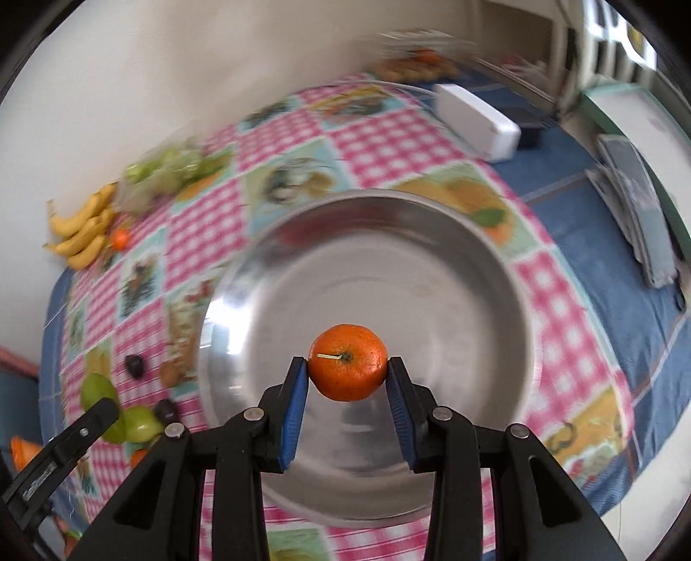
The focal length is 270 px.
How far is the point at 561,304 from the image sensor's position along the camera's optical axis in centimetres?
15.6

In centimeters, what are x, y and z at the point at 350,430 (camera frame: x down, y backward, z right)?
(9.1, -16.5, 0.4)

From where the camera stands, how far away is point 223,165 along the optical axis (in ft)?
1.064

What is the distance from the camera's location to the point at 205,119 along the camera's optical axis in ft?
1.172

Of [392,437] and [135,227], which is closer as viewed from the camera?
[392,437]

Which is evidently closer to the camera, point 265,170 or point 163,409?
point 163,409

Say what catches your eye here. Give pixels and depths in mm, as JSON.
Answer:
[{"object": "steel bowl", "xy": [432, 268], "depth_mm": 191}]

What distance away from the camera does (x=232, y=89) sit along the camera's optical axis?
12.99 inches

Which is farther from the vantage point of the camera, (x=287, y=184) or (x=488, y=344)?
(x=287, y=184)

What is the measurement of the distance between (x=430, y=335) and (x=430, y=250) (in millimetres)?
64

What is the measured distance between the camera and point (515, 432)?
6.4cm

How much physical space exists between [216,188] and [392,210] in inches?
9.72

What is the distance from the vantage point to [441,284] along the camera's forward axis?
18.6 centimetres

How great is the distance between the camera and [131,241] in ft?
1.067

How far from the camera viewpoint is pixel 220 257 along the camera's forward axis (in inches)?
9.91

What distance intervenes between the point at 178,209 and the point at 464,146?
380mm

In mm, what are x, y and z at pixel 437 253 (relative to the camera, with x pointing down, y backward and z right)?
(-33, -189, 70)
